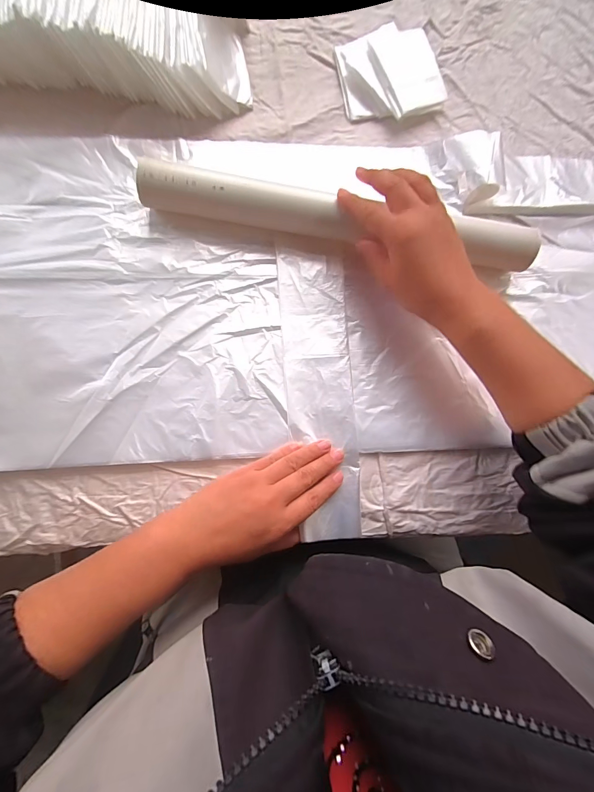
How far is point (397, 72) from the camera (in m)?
0.36
